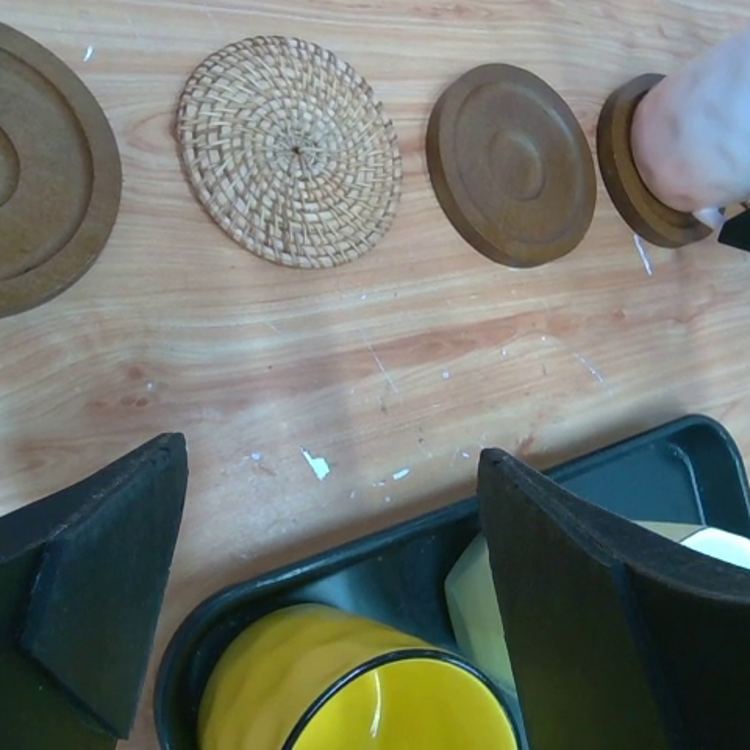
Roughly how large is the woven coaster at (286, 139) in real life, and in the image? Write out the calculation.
True span ≈ 10.6 cm
Edges: (227, 47), (352, 258)
Span in the image = √((352 - 227)² + (258 - 47)²) = 245 px
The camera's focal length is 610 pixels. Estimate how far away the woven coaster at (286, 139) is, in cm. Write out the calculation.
Distance = focal length · true span / span in the image = 610 · 10.6 / 245 = 26.4 cm
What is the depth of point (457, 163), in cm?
30.4
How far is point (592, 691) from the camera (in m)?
0.082
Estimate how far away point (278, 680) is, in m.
0.184
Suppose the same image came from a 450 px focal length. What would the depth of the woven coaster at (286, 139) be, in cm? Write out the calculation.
Distance = focal length · true span / span in the image = 450 · 10.6 / 245 = 19.5 cm
